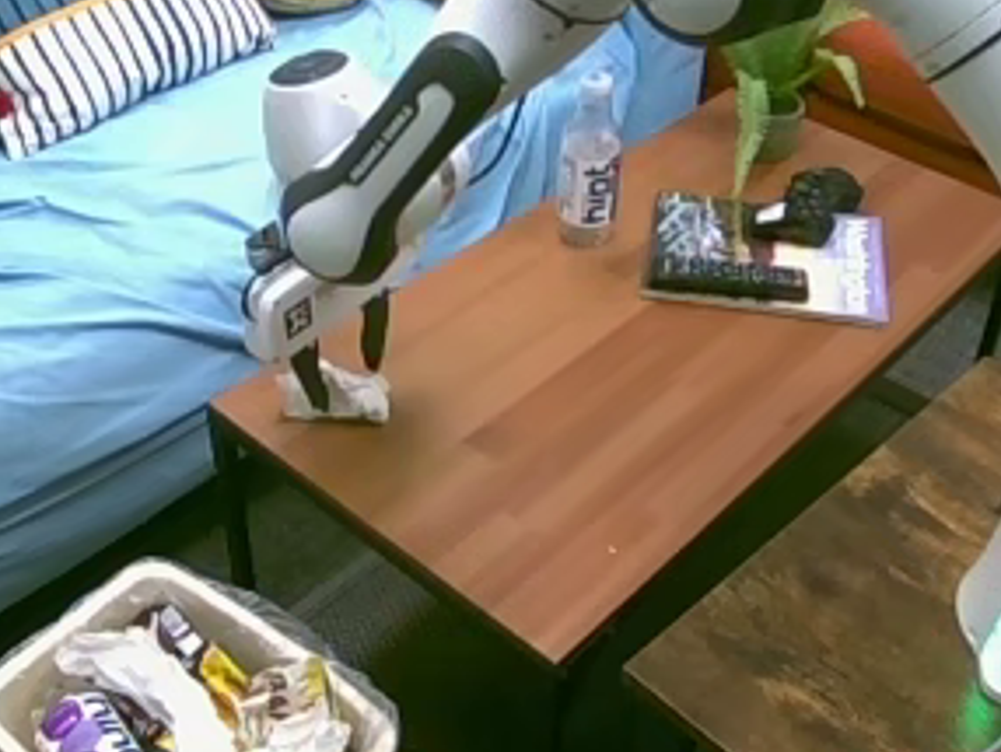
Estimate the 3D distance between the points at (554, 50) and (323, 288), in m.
0.38
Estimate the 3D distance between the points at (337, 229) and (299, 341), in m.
0.21
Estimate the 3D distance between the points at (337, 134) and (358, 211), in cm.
12.5
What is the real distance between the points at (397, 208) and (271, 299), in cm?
21.1
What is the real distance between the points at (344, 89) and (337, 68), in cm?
2.0
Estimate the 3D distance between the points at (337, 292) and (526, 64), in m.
0.37
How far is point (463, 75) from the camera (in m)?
0.95
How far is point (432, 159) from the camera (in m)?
0.99
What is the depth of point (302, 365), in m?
1.26
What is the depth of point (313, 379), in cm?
127.3
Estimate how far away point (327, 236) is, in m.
1.05
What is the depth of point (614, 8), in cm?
93.4
